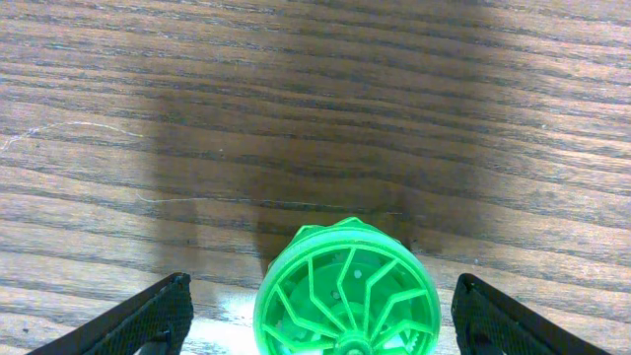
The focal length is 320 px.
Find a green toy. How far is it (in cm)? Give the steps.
Location: (347, 299)
Edge pixels: (261, 286), (434, 286)
Size in pixels = 434 − 261 = 173 px
Actual size ≈ 4.6 cm
Distance = focal length × actual size / size in pixels = 320 × 4.6 / 173 = 8.5 cm
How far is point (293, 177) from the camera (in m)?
0.106
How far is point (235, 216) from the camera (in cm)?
10.7
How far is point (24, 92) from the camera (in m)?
0.101
